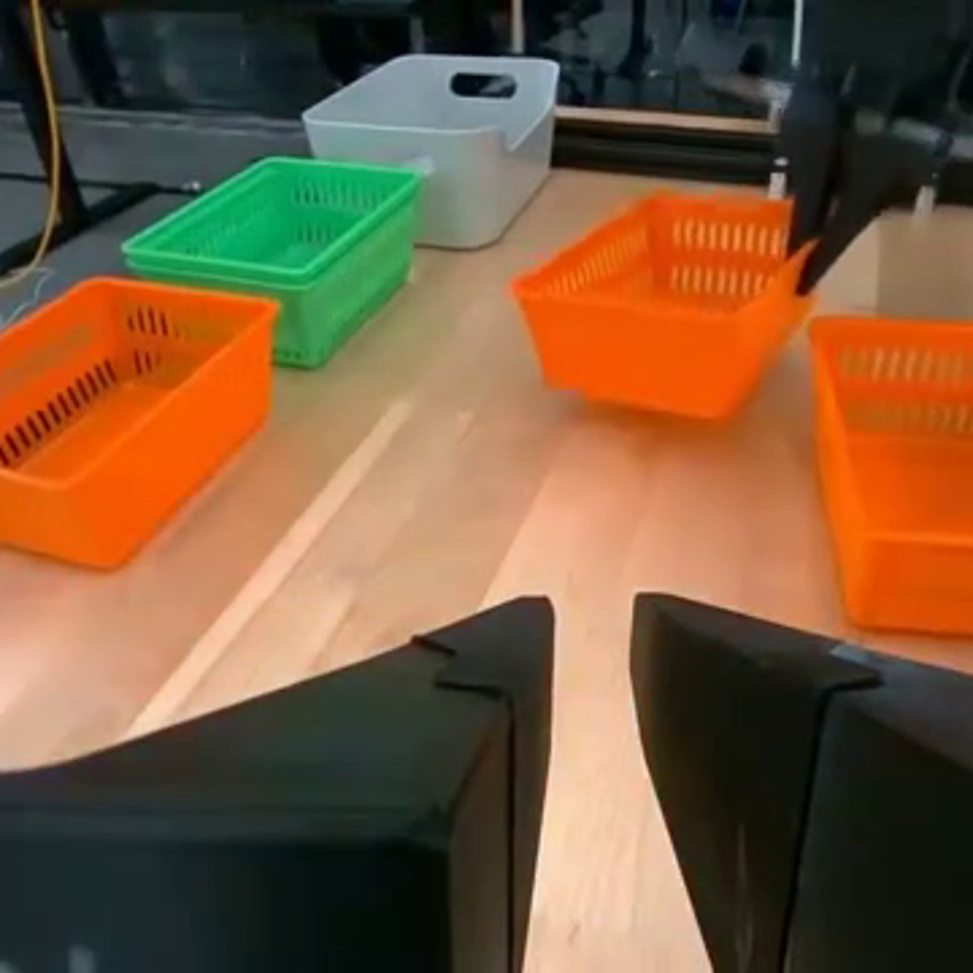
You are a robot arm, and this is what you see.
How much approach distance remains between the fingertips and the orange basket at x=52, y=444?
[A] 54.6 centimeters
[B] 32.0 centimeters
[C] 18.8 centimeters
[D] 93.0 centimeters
B
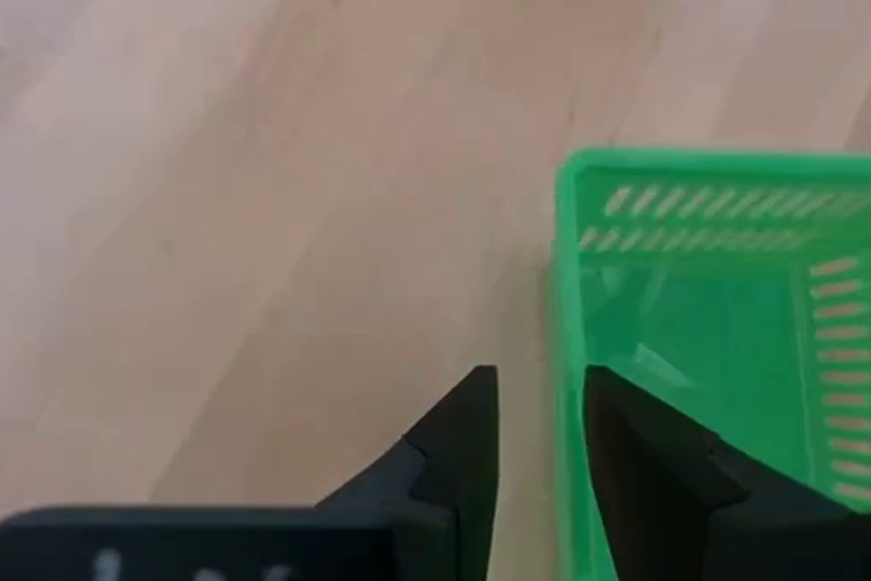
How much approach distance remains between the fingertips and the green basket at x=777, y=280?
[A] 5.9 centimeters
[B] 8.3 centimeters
B
